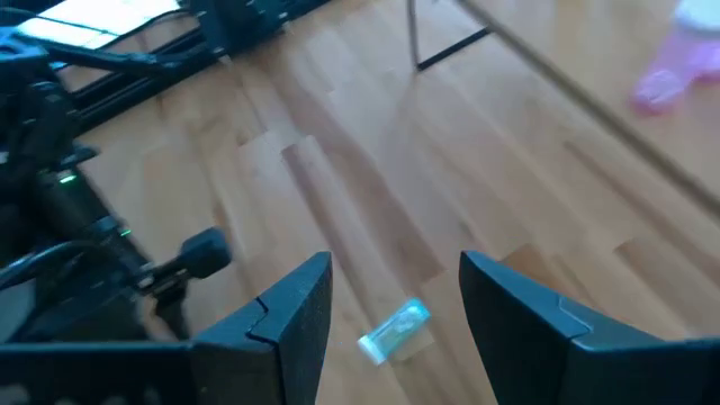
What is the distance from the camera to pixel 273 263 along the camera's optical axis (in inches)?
15.16

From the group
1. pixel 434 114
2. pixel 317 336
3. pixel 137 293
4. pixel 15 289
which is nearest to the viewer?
pixel 317 336

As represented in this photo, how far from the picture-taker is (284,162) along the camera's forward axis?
44.3cm

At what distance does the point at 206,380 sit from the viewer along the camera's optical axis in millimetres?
37

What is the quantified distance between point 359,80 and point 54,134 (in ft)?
1.098

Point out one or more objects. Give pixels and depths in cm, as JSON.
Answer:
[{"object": "bottle", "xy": [393, 330], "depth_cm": 33.2}]

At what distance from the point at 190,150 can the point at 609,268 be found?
494mm

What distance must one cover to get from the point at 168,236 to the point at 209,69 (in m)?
0.274

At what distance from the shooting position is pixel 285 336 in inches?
2.41

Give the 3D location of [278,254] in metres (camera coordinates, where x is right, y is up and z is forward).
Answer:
(-0.095, -0.054, 0.389)

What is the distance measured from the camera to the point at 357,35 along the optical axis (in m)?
0.521

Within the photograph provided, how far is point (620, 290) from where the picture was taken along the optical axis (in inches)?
12.28

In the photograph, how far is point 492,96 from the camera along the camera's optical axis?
1.405 feet

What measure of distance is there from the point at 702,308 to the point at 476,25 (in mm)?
396

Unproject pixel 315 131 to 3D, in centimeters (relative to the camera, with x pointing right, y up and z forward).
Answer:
(-6.5, 9.0, 45.6)

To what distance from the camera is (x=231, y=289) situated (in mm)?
381

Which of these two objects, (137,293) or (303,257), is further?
(303,257)

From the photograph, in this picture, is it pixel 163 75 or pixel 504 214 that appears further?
pixel 163 75
